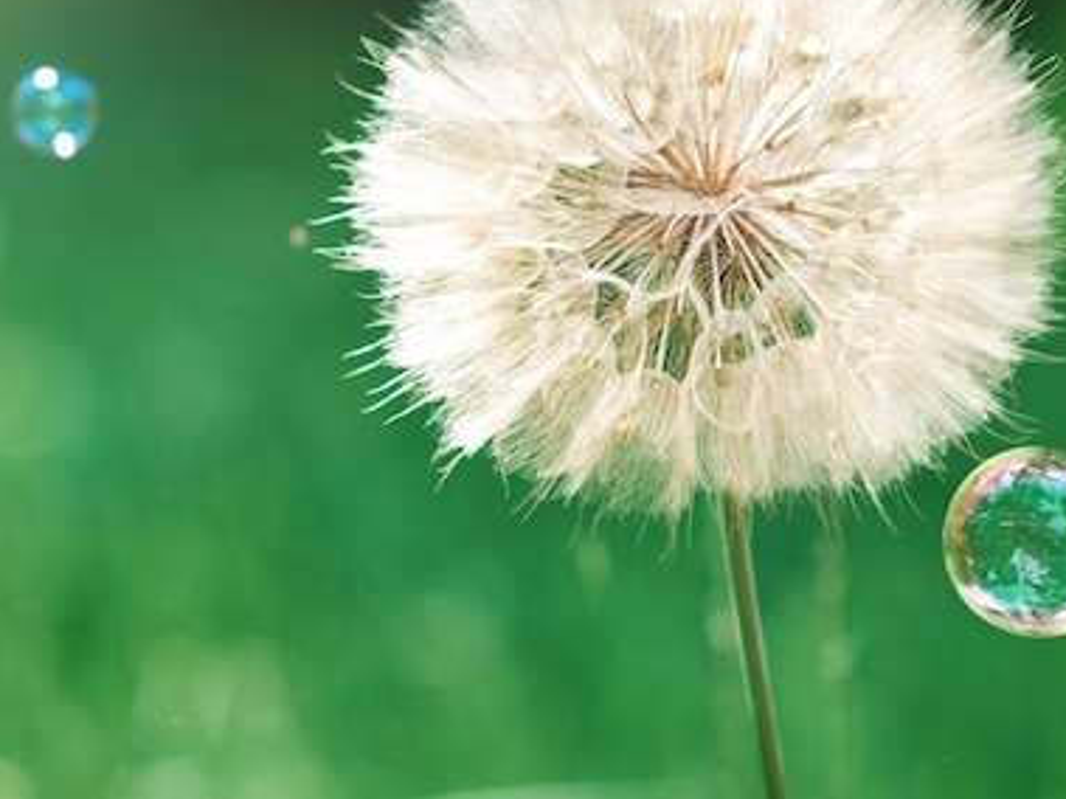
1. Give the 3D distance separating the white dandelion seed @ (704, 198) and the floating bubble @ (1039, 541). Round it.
approximately 5 cm
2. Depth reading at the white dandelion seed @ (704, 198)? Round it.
approximately 31 cm
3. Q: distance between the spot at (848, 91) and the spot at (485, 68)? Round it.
approximately 4 cm
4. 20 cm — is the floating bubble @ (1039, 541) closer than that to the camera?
no
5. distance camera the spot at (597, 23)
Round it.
approximately 31 cm
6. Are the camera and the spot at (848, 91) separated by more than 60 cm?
no
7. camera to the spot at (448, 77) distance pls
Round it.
approximately 32 cm
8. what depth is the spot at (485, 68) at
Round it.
approximately 32 cm
